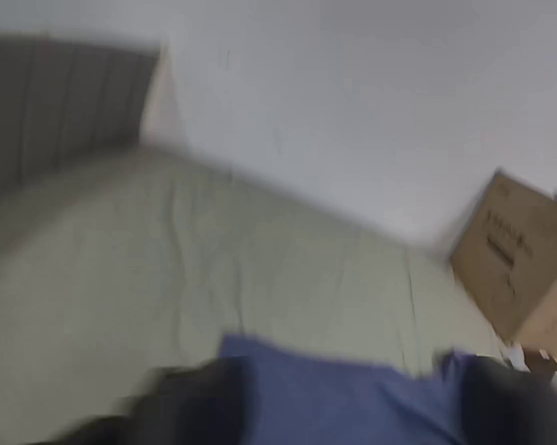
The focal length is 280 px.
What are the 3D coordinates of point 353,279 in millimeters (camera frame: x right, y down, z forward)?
(209, 161, 771)

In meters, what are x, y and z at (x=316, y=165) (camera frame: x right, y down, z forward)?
(0.150, -0.233, 1.134)

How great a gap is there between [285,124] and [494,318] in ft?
3.53

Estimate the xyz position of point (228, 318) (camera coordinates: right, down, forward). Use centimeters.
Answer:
(-9.6, 16.9, 49.6)

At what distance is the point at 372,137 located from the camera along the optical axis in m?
1.06

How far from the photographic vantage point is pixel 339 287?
70.8cm

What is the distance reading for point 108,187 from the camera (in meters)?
0.75

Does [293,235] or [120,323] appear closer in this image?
[120,323]

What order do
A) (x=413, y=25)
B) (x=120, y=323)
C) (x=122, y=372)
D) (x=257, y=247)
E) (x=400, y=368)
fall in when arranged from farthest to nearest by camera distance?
(x=413, y=25), (x=257, y=247), (x=400, y=368), (x=120, y=323), (x=122, y=372)

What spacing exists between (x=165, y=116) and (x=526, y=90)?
5.250 ft

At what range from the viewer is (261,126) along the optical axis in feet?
3.64

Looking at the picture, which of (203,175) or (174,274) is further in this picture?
(203,175)

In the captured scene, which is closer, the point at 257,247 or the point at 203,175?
the point at 257,247

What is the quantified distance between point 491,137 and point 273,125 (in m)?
0.94

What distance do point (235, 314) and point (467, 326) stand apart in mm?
719

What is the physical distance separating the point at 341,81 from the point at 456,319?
0.96 metres

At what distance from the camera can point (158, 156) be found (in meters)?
1.10

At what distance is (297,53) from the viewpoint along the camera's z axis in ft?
3.23

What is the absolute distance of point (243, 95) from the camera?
1.07 meters

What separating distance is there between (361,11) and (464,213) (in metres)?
0.99

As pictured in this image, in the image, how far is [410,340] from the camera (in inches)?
22.93

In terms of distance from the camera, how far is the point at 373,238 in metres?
1.13

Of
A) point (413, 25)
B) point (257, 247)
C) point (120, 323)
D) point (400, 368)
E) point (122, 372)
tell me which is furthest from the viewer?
point (413, 25)
